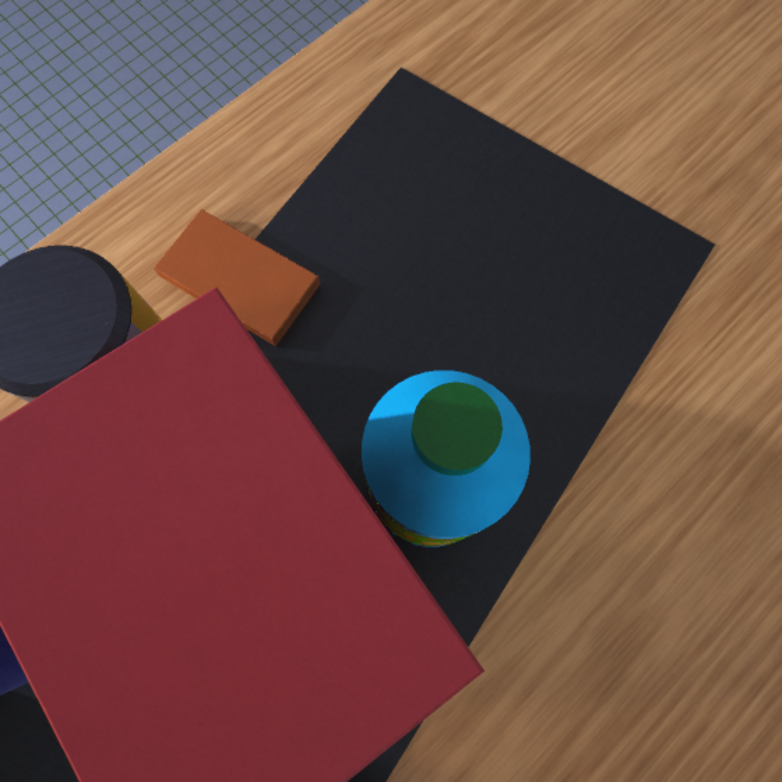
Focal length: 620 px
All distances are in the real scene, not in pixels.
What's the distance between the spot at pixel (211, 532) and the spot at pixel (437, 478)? ~10.6 cm
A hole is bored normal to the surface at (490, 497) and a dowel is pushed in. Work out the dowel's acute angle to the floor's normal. ~55 deg
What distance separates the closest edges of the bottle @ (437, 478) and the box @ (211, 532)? ~0.7 cm
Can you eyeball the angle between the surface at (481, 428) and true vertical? ~90 deg
